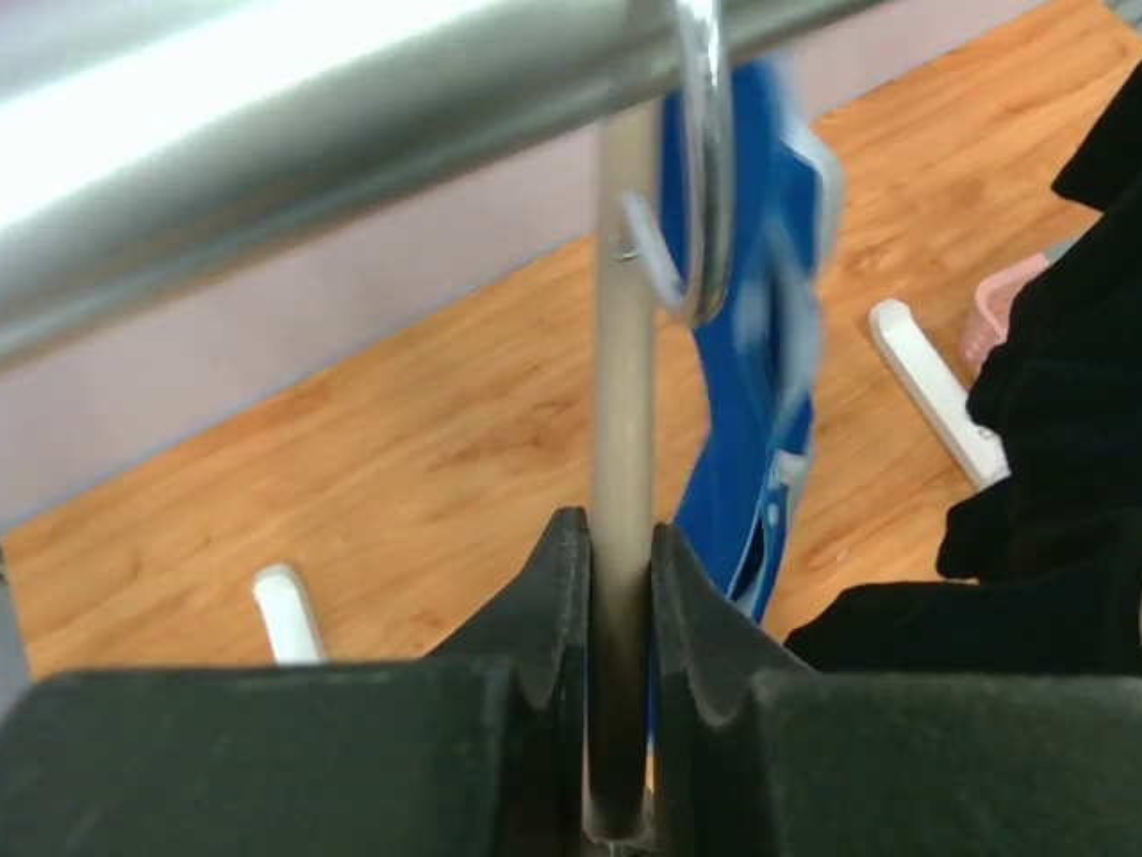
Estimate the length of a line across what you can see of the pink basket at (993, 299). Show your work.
Physical size ≈ 8.3 cm
Edges: (963, 360), (1021, 261)
Size in pixels = √((1021 - 963)² + (360 - 261)²) = 115 px
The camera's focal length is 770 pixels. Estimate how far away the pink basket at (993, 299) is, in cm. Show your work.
Depth = focal length × physical size / size in pixels = 770 × 8.3 / 115 = 55.6 cm
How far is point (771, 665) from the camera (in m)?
0.081
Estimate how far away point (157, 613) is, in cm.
58.9
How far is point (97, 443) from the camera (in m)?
0.594
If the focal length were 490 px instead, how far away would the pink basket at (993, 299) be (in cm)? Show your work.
Depth = focal length × physical size / size in pixels = 490 × 8.3 / 115 = 35.4 cm
